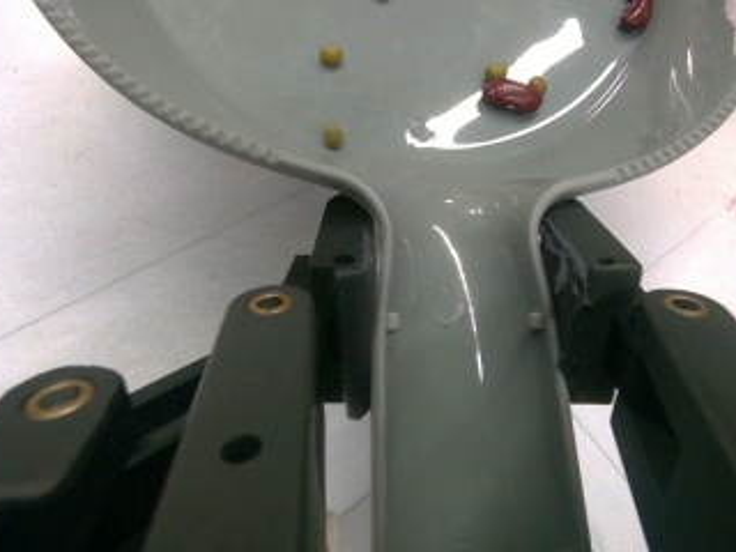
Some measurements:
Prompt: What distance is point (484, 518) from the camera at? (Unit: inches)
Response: ~2.7in

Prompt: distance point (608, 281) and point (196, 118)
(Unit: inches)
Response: ~2.7in

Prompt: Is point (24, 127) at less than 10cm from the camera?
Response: no

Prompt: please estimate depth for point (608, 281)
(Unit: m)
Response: ~0.068m

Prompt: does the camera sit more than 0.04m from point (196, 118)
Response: yes

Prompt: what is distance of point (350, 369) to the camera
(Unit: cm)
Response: ~7.5cm

